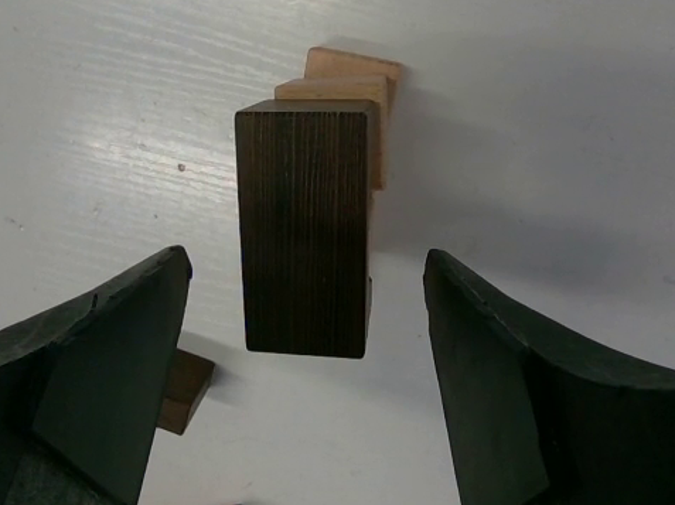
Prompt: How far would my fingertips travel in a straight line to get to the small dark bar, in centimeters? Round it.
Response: About 10 centimeters from the small dark bar.

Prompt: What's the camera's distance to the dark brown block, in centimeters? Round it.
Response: 13 centimeters.

